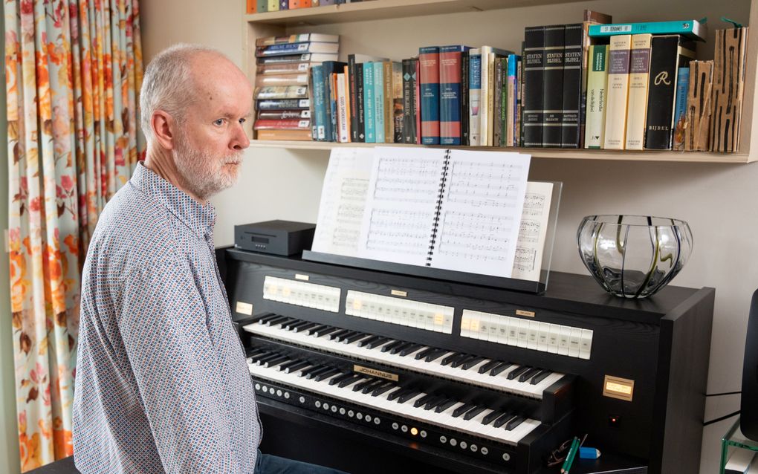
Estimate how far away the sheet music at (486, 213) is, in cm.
199.4
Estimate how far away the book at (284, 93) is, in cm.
249.4
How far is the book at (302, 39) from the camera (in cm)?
248.8
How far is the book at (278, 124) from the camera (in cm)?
250.6
